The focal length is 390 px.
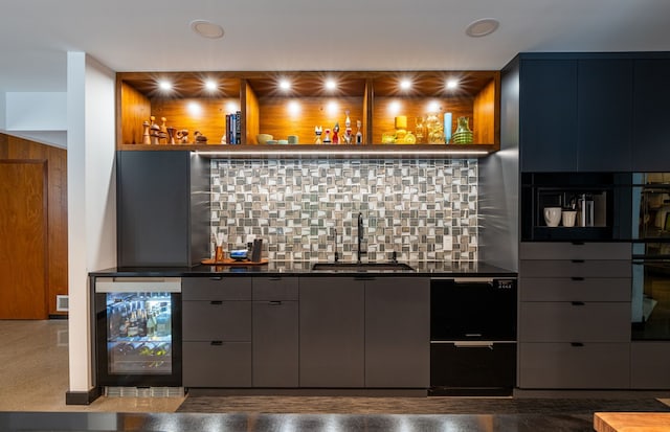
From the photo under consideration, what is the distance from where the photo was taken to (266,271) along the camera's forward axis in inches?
114

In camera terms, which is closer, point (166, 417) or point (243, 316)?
point (166, 417)

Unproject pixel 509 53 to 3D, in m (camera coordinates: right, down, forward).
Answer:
(1.25, -1.16, 2.77)

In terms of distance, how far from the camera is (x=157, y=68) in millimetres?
3033

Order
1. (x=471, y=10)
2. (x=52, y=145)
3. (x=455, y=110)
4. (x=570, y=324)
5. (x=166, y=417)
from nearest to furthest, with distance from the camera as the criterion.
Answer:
(x=166, y=417)
(x=471, y=10)
(x=570, y=324)
(x=455, y=110)
(x=52, y=145)

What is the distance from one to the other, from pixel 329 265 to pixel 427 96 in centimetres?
173

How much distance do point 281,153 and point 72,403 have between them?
2388 mm

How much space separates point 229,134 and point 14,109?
2.30 meters

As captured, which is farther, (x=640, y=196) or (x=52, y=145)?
(x=52, y=145)

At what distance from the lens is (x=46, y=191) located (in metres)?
4.98

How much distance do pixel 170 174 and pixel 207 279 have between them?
0.93 meters

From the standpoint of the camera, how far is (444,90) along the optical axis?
334cm

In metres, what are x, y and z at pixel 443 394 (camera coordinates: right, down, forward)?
(0.80, 1.32, 2.85)

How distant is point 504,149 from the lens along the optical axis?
3002mm

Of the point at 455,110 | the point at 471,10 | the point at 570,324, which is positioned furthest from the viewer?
the point at 455,110

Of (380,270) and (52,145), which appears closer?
(380,270)

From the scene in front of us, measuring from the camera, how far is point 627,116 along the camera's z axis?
9.10ft

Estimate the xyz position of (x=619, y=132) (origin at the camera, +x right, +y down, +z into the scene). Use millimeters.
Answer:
(2036, -600, 2771)

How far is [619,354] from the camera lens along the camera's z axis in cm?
275

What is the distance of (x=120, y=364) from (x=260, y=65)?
2.50 metres

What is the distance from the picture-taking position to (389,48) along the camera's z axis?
8.77ft

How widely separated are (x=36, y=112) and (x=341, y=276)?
133 inches

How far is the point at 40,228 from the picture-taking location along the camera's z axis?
4961 mm
